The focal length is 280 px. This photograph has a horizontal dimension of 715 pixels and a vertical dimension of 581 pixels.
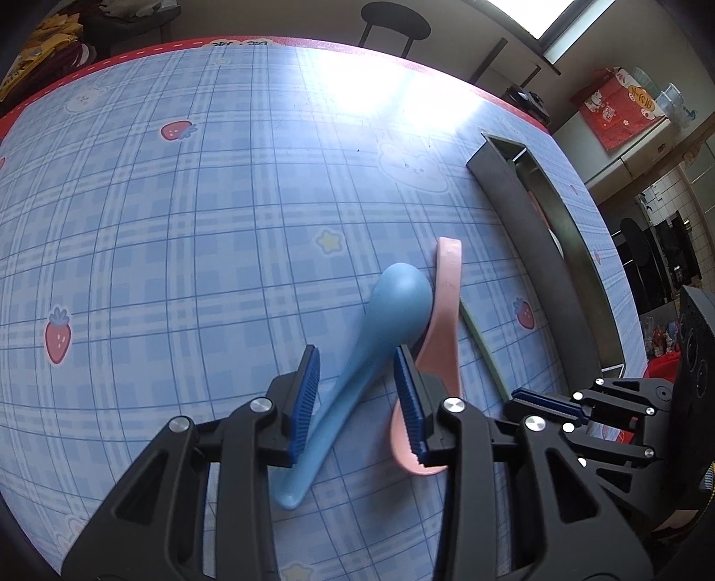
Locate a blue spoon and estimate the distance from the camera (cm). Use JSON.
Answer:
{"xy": [398, 304], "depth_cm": 13.7}

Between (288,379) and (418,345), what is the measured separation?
0.08 m

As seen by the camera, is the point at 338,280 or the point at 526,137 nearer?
the point at 338,280

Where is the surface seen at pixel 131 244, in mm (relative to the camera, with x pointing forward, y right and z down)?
(114, -125, -24)

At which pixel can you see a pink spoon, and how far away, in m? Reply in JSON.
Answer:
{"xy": [440, 322], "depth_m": 0.145}

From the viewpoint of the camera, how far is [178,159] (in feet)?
0.46

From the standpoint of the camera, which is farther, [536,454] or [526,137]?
[526,137]

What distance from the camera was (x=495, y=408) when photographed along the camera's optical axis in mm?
157

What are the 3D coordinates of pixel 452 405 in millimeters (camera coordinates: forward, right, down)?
(76, 30, 37)

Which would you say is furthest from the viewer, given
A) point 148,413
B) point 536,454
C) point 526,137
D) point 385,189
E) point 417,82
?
point 526,137

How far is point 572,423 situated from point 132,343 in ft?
0.81

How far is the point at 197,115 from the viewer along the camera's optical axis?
0.16 metres

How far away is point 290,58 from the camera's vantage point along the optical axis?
226 millimetres

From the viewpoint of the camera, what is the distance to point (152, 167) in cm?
13.2

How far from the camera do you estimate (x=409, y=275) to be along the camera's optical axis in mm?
148

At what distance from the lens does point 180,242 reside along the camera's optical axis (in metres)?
0.12

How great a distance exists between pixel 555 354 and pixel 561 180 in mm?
369

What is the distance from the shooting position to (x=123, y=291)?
4.12 inches

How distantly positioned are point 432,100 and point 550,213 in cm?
20.2
